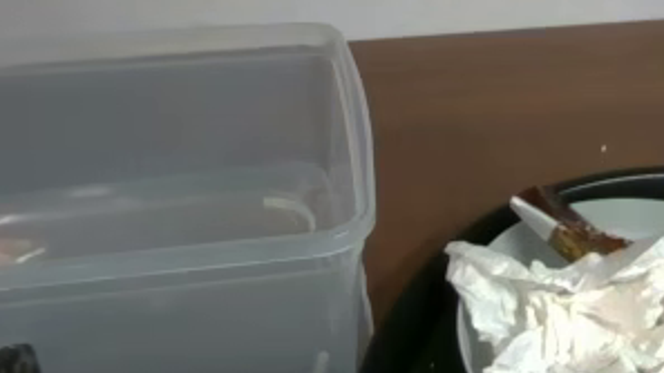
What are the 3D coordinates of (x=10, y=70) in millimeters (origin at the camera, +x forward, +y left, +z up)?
(376, 160, 59)

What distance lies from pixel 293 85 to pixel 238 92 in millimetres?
30

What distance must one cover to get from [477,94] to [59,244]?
0.987 ft

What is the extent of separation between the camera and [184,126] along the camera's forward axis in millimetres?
403

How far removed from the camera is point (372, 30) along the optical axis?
62.4 cm

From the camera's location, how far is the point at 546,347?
0.290 metres

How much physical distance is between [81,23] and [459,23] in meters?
0.316

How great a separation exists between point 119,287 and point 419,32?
0.455m

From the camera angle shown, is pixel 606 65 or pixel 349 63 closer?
pixel 349 63

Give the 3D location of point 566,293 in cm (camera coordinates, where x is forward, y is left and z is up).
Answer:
(30.2, -9.9, -4.5)

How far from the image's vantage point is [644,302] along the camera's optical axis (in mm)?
289

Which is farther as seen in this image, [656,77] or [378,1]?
[378,1]

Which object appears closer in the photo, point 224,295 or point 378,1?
point 224,295

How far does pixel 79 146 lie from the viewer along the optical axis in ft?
1.327

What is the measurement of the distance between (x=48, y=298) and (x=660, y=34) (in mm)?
559

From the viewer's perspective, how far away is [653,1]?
24.86 inches

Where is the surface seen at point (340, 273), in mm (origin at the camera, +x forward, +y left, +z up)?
(237, -4, -28)

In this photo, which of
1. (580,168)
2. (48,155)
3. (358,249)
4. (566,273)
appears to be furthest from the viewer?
(580,168)

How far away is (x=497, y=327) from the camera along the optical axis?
0.993ft

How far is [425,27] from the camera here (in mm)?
627

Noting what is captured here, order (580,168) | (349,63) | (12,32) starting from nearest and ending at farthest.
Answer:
(349,63)
(580,168)
(12,32)

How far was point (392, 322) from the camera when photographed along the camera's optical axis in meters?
0.316

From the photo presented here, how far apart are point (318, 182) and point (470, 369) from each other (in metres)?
0.164
